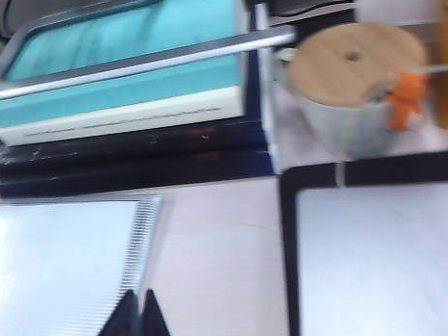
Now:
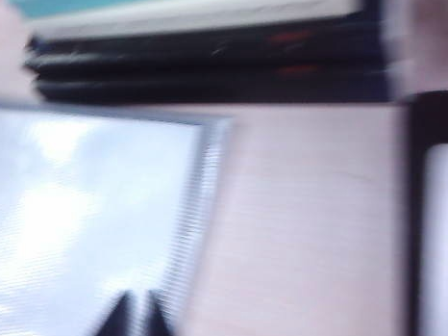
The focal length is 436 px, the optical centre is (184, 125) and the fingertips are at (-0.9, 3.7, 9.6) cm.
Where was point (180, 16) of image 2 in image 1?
[123, 121]
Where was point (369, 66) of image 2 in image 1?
[255, 149]
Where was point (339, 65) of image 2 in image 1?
[236, 150]
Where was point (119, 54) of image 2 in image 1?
[74, 151]
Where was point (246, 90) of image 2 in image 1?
[171, 172]
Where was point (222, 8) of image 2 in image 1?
[153, 114]
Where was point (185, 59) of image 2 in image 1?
[125, 151]
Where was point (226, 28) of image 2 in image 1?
[156, 128]
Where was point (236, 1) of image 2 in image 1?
[164, 109]
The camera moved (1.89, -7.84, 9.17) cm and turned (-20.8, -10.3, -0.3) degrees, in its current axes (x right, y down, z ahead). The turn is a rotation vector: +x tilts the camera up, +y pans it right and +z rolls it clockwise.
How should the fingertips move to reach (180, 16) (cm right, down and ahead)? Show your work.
In image 1: (123, 121)
Lens distortion: small
Corrected for the turn = (123, 121) rotated by (20.8, 10.3, 0.3) degrees = (202, -45)
Shift in y = -45 - 16 = -61 px
Pixels from centre = -45 - 125 = -170 px
Depth = (focal length × move down - pixels from centre × move ahead) / shift = (436 × (-7.84) - (-170) × 9.17) / (-61) = (-3418.24 - (-1558.9)) / (-61) = -1859.34 / (-61) = 30.5 cm
Right of the camera = (x - centre x) × depth / focal length = (180 - 184) × 30.5 / 436 = -0.3 cm
Down from the camera = (y - centre y) × depth / focal length = (16 - 125) × 30.5 / 436 = -7.6 cm
From the fingertips = (right, down, depth) - fingertips = (-0.3, -7.6, 30.5) - (-0.9, 3.7, 9.6) = (0.6, -11.3, 20.9) cm
Between the fingers? no
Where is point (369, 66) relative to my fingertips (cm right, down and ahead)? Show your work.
In image 1: (255, 149)
Lens distortion: small
Corrected for the turn = (255, 149) rotated by (20.8, 10.3, 0.3) degrees = (346, -16)
Shift in y = -16 - 66 = -82 px
Pixels from centre = -16 - 125 = -141 px
Depth = (focal length × move down - pixels from centre × move ahead) / shift = (436 × (-7.84) - (-141) × 9.17) / (-82) = (-3418.24 - (-1292.97)) / (-82) = -2125.27 / (-82) = 25.9 cm
Right of the camera = (x - centre x) × depth / focal length = (369 - 184) × 25.9 / 436 = 11.0 cm
Down from the camera = (y - centre y) × depth / focal length = (66 - 125) × 25.9 / 436 = -3.5 cm
From the fingertips = (right, down, depth) - fingertips = (11.0, -3.5, 25.9) - (-0.9, 3.7, 9.6) = (11.9, -7.2, 16.3) cm
Between the fingers? no
